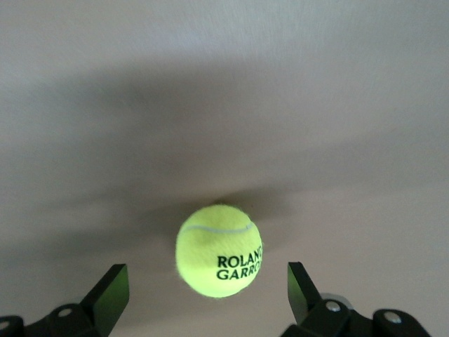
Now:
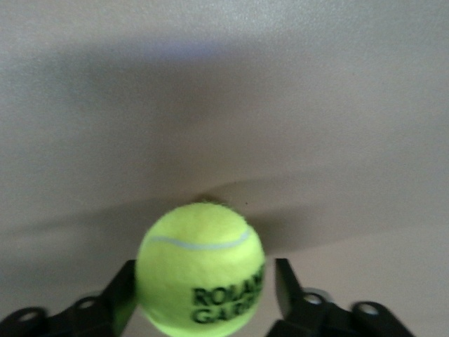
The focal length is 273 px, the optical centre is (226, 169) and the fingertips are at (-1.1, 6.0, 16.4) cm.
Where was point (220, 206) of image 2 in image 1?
[232, 207]
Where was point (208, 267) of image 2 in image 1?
[227, 243]
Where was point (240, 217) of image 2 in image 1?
[246, 215]
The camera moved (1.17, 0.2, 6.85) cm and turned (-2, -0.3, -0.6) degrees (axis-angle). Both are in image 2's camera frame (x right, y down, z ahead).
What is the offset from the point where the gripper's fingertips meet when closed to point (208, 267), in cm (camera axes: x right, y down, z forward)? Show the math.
In image 1: (227, 243)
Lens distortion: small
Corrected for the turn = (227, 243) rotated by (2, 0.3, 0.6) degrees = (228, 233)
Shift in y = 233 - 267 = -34 px
Pixels from centre = 233 - 169 = 64 px
Depth = (focal length × move down - pixels from centre × move ahead) / shift = (273 × 0.2 - 64 × 6.85) / (-34) = (54.6 - 438.4) / (-34) = -383.8 / (-34) = 11.3 cm
Right of the camera = (x - centre x) × depth / focal length = (208 - 226) × 11.3 / 273 = -0.7 cm
Down from the camera = (y - centre y) × depth / focal length = (267 - 169) × 11.3 / 273 = 4.1 cm
From the fingertips = (right, down, depth) - fingertips = (-0.7, 4.1, 11.3) - (-1.1, 6.0, 16.4) = (0.4, -1.9, -5.1) cm
Between the fingers? no
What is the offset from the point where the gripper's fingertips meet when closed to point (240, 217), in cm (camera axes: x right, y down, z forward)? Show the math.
In image 1: (246, 215)
Lens distortion: small, but the shift is too small to rely on once the turn is undone
Estimated depth ≈ 14.5 cm
Right of the camera = (x - centre x) × depth / focal length = (240 - 226) × 14.5 / 273 = 0.7 cm
Down from the camera = (y - centre y) × depth / focal length = (217 - 169) × 14.5 / 273 = 2.5 cm
From the fingertips = (right, down, depth) - fingertips = (0.7, 2.5, 14.5) - (-1.1, 6.0, 16.4) = (1.8, -3.5, -1.9) cm
Between the fingers? no
